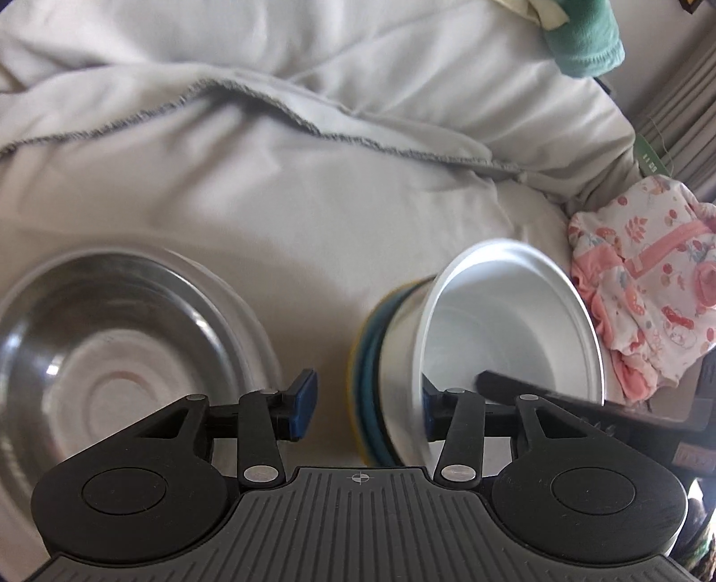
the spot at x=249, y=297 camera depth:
22.3 centimeters.
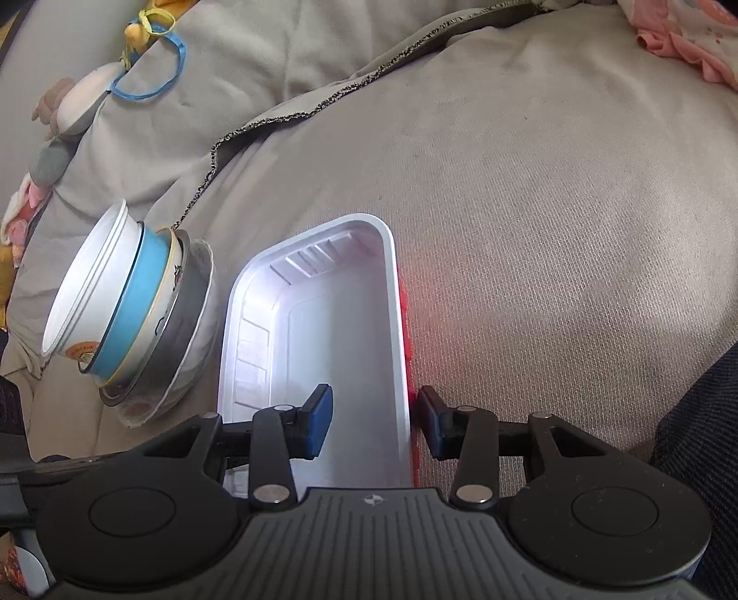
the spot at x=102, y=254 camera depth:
16.7 centimeters.
